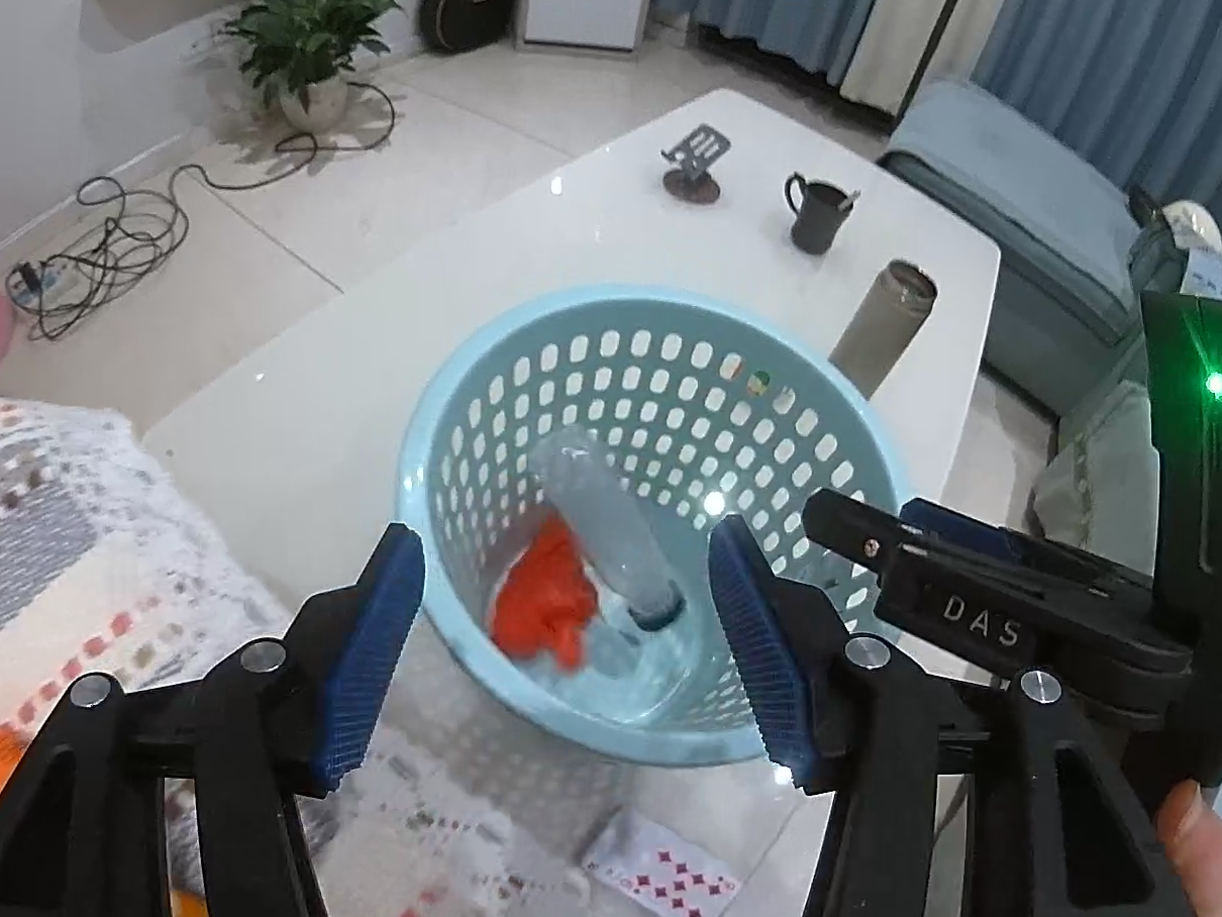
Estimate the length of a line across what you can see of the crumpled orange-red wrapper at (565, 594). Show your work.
True size ≈ 7.3 cm
Endpoints: (505, 577), (599, 605)
Apparent size = √((599 − 505)² + (605 − 577)²) = 98 px
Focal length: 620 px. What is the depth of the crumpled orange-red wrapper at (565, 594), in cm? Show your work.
Depth = focal length × true size ÷ apparent size = 620 × 7.3 ÷ 98 = 46.2 cm
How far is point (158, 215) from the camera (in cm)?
134.7
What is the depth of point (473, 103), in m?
1.855
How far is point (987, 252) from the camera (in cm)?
98.5
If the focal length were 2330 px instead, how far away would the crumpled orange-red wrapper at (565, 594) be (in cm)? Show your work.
Depth = focal length × true size ÷ apparent size = 2330 × 7.3 ÷ 98 = 173.6 cm
